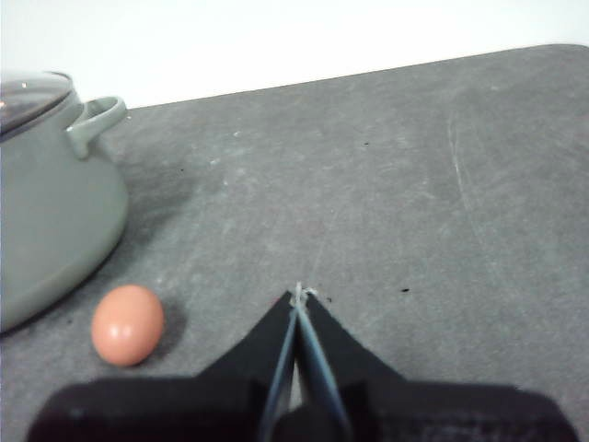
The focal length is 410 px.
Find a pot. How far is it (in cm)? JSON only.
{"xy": [55, 212], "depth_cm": 29.7}
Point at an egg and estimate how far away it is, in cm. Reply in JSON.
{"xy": [127, 324], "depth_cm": 25.4}
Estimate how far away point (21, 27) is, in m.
0.70
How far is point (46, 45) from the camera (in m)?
0.72
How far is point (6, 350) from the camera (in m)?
0.30
